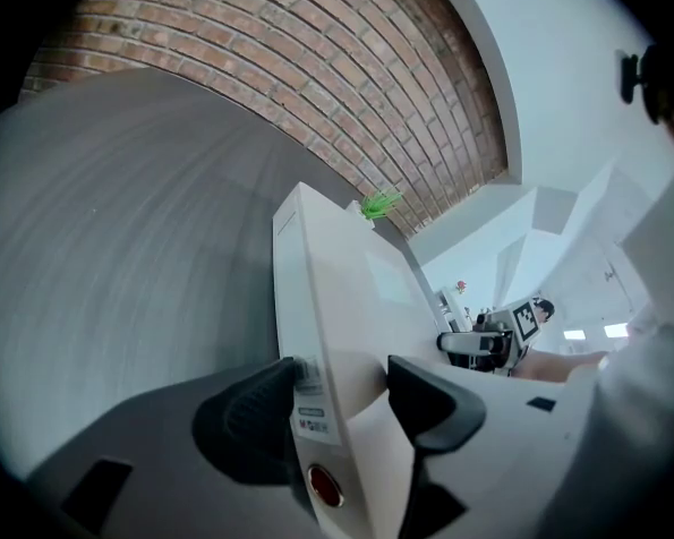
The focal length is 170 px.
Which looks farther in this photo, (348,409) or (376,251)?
(376,251)

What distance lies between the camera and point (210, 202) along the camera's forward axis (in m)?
0.141

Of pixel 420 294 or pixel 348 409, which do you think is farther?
pixel 420 294

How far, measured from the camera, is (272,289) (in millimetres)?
145

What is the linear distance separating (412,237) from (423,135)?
0.534 metres

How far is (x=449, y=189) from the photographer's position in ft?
2.273

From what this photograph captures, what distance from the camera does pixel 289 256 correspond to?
116mm

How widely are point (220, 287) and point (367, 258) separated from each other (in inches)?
4.64

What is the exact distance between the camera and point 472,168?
0.602 m

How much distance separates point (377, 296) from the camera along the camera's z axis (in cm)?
12.7

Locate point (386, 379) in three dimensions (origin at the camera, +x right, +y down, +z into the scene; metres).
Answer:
(0.031, 0.068, 0.092)

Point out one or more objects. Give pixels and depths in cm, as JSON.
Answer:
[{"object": "spine sticker", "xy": [309, 420], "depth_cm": 7.1}]

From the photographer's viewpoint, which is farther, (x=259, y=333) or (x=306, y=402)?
(x=259, y=333)

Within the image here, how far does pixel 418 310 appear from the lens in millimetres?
161

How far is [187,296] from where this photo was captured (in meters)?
0.091

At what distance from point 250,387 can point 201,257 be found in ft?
0.354

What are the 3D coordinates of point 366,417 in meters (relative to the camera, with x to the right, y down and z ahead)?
(0.015, 0.077, 0.071)

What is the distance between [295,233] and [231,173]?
15.9 cm
